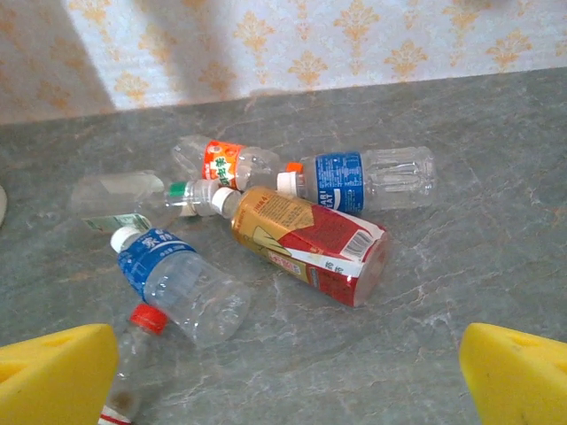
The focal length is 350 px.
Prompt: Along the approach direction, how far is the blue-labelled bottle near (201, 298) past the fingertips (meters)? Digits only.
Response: 0.149

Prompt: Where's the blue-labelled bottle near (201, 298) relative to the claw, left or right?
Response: left

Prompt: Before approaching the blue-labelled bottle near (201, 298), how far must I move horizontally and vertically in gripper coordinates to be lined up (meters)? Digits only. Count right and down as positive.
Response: -0.069, 0.113

